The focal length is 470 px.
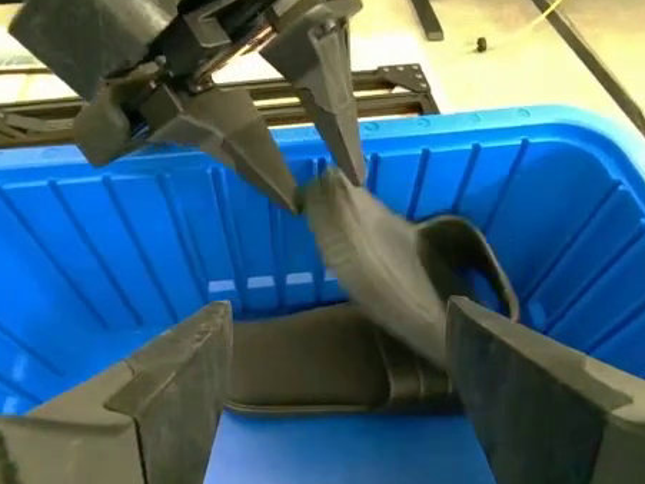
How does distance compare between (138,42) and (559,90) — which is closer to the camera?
(138,42)

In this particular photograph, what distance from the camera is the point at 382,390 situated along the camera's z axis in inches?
14.63

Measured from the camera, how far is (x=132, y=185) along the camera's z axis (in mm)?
271

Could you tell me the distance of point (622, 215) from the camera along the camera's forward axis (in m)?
0.275

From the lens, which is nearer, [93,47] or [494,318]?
[494,318]

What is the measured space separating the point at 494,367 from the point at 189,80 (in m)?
0.177

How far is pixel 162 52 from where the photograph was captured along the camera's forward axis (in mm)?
188

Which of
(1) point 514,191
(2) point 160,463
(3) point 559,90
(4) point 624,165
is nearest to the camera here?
(2) point 160,463

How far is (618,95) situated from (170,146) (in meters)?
2.376

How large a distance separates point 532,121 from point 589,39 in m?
2.562

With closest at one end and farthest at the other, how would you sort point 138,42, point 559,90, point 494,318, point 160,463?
point 160,463, point 494,318, point 138,42, point 559,90

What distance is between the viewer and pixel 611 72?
2.197 meters

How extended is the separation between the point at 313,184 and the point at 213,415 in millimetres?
185

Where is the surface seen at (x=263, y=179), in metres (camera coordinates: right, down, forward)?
(-0.031, -0.033, 0.244)

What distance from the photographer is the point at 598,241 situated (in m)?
0.295

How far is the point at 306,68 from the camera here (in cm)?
21.9

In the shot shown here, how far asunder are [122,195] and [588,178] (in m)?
0.287

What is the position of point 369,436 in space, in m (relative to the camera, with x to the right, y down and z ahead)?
(0.037, 0.153, 0.371)

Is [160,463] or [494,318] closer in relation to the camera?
[160,463]

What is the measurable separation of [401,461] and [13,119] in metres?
0.559

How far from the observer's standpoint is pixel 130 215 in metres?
0.292

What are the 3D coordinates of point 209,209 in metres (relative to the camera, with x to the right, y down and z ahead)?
(-0.074, -0.021, 0.299)

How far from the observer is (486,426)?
3.49 inches
